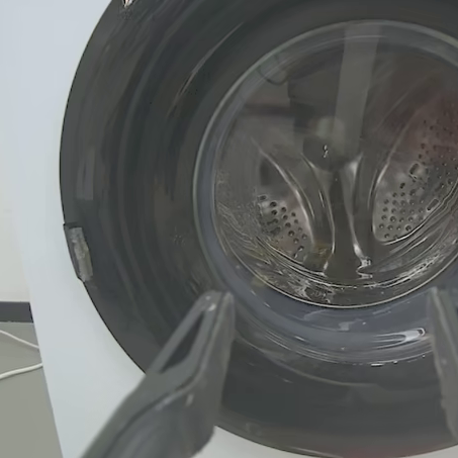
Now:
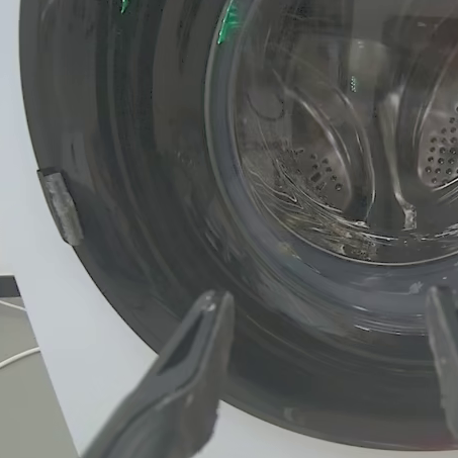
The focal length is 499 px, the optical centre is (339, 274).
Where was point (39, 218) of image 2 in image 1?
[57, 259]
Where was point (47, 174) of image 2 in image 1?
[70, 227]
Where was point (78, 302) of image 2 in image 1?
[79, 325]
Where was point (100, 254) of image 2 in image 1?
[104, 288]
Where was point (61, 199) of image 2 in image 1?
[80, 247]
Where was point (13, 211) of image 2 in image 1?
[36, 251]
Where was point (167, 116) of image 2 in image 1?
[164, 188]
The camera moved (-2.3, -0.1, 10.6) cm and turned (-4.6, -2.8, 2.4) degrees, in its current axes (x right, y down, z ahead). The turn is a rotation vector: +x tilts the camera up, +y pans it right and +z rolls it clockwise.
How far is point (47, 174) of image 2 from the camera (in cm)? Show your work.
In image 1: (70, 227)
Lens distortion: small
Without the rotation = (70, 227) rotated by (4.6, 2.8, -2.4) degrees = (96, 199)
Shift in x = 96 - 47 = 49 px
Pixels from centre = 96 - 339 = -243 px
Depth = (focal length * move right - pixels from centre * move ahead) / shift = (499 * (-2.3) - (-243) * 10.6) / 49 = (-1147.7 - (-2575.8)) / 49 = 1428.1 / 49 = 29.1 cm
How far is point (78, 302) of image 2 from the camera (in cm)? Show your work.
In image 1: (79, 325)
Lens distortion: small
Without the rotation = (79, 325) rotated by (4.6, 2.8, -2.4) degrees = (112, 294)
Shift in x = 112 - 78 = 34 px
Pixels from centre = 112 - 339 = -227 px
Depth = (focal length * move right - pixels from centre * move ahead) / shift = (499 * (-2.3) - (-227) * 10.6) / 34 = (-1147.7 - (-2406.2)) / 34 = 1258.5 / 34 = 37.0 cm
